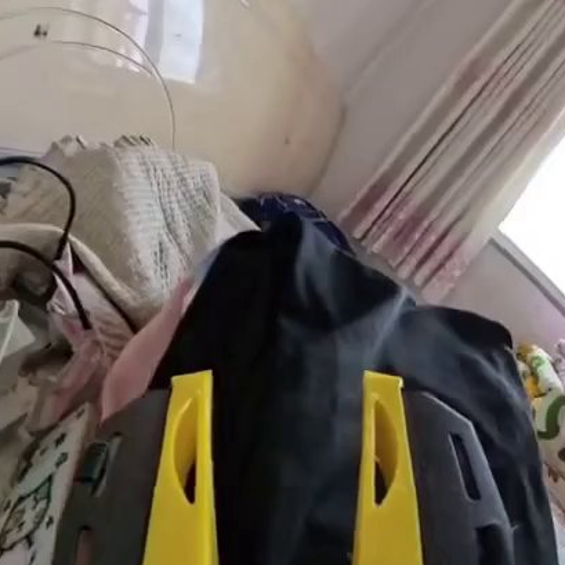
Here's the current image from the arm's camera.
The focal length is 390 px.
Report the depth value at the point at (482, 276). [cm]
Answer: 184.8 cm or so.
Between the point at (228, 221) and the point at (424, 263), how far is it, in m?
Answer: The distance is about 1.301 m.
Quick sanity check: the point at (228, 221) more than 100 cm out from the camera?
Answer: no
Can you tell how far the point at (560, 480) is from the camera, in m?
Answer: Looks like 1.124 m.
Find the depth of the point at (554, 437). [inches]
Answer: Close to 45.1 in.
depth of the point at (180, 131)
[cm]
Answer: I'd say 95.6 cm.
